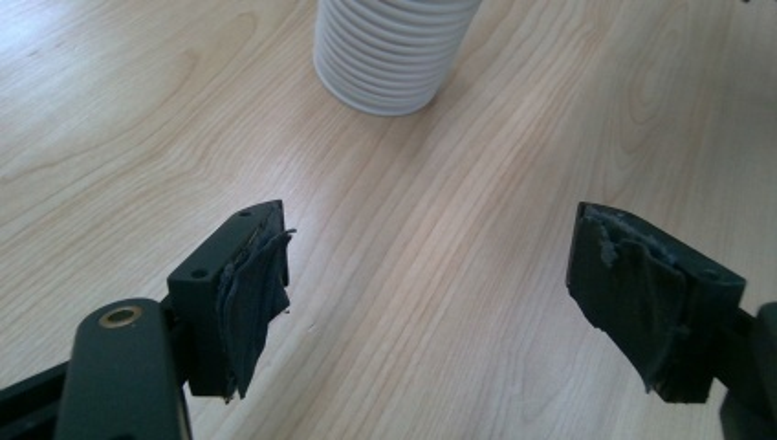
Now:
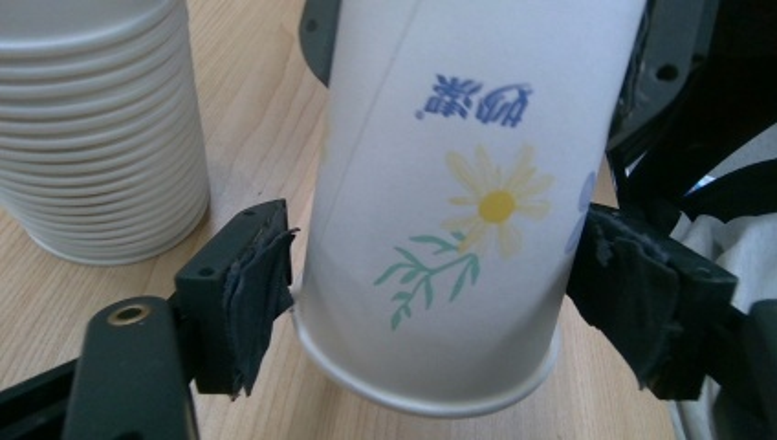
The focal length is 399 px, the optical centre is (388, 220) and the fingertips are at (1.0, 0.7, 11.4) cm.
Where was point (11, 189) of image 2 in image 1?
[329, 25]
